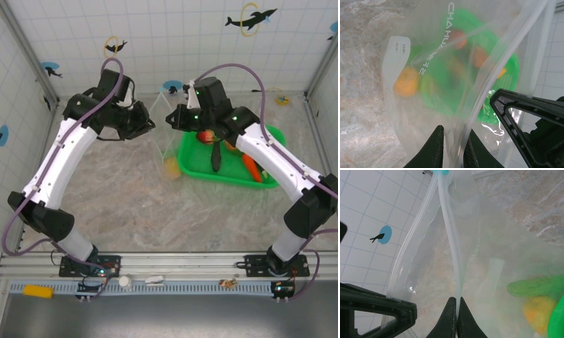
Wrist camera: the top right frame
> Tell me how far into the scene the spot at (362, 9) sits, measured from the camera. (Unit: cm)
Roughly 29.7 centimeters.
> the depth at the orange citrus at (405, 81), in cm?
I'd estimate 32.8 centimeters.
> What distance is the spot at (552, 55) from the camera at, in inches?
It's about 25.7 inches away.
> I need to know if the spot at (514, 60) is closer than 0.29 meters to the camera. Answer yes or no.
No
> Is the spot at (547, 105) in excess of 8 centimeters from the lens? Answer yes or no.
Yes
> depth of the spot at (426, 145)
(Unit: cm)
The depth is 7.1 centimeters.
